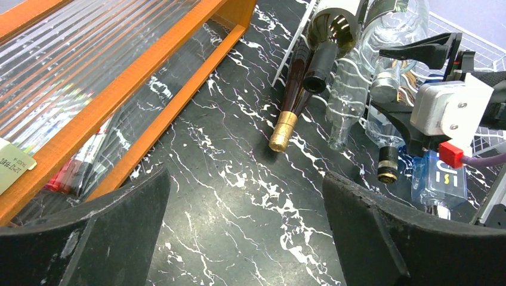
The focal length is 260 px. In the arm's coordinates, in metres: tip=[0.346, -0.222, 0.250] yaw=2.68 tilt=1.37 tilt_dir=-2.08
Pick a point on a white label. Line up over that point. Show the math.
White label: at (16, 162)
Going straight down, the gripper lands at: (202, 236)
Gap right in the image ≈ -0.148 m
Gap up in the image ≈ 0.018 m
Image right, in the arm's axes = (cos(yaw), sin(yaw)) = (cos(2.68), sin(2.68)) = (-0.895, 0.445)
Image up, in the arm's axes = (-sin(yaw), cos(yaw)) = (-0.445, -0.895)
Move = gap right × image right + gap up × image up = -0.148 × (-0.895, 0.445) + 0.018 × (-0.445, -0.895) = (0.124, -0.082) m
Target = tip + move = (0.346, -0.222) + (0.124, -0.082) = (0.470, -0.304) m
Length of the move = √(0.124² + (-0.082)²) = 0.149 m
Lined up before the move (within 0.02 m)? 0.149 ≥ 0.02, so no
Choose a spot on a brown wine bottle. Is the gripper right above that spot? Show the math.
Brown wine bottle: at (296, 98)
Going straight down, the gripper lands at: (202, 236)
Gap right in the image ≈ 0.131 m
Gap up in the image ≈ 0.216 m
Image right, in the arm's axes = (cos(yaw), sin(yaw)) = (cos(2.68), sin(2.68)) = (-0.895, 0.445)
Image up, in the arm's axes = (-sin(yaw), cos(yaw)) = (-0.445, -0.895)
Move = gap right × image right + gap up × image up = 0.131 × (-0.895, 0.445) + 0.216 × (-0.445, -0.895) = (-0.213, -0.135) m
Target = tip + move = (0.346, -0.222) + (-0.213, -0.135) = (0.133, -0.357) m
Length of the move = √((-0.213)² + (-0.135)²) = 0.252 m
Lined up (within 0.02 m)? 0.252 ≥ 0.02, so no
